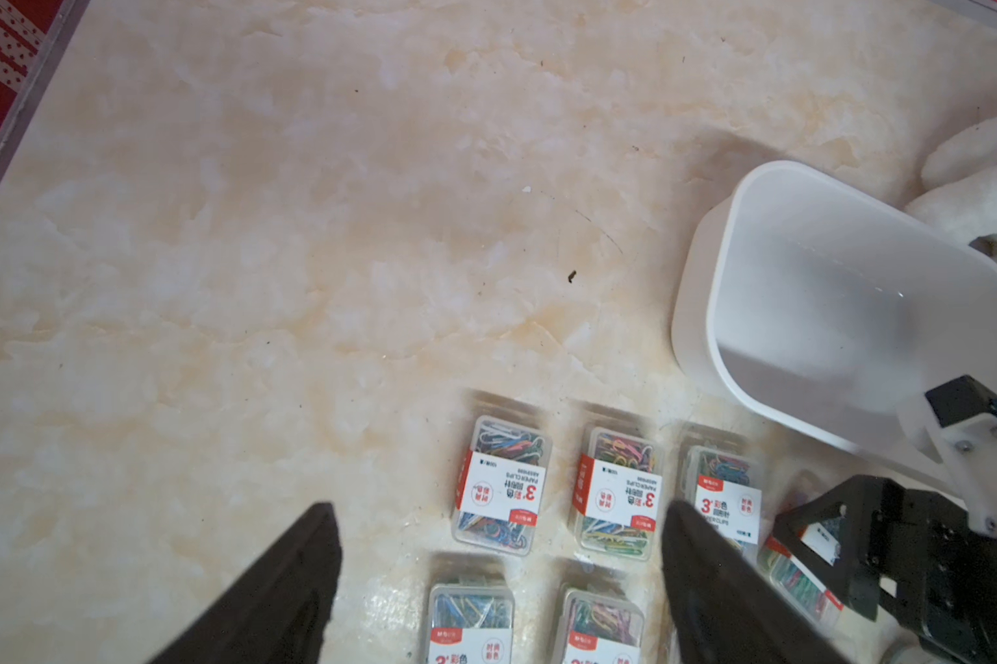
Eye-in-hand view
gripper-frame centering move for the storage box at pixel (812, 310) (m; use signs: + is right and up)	(+0.26, -0.10)
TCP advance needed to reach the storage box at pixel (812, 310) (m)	0.24
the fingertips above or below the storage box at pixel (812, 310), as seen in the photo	below
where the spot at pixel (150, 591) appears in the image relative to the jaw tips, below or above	below
